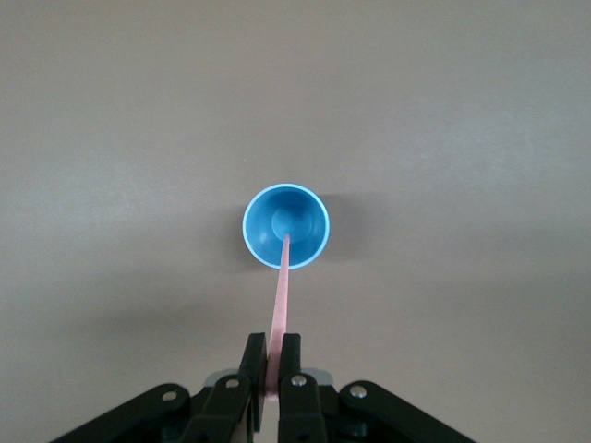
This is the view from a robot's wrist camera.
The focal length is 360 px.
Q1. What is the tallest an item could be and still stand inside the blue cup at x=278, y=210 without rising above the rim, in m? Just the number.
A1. 0.09

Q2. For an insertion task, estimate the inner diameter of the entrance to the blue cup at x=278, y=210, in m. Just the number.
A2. 0.07

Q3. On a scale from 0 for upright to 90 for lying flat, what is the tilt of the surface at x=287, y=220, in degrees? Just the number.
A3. 82

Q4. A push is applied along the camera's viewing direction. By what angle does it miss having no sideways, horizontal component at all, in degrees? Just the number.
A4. 4

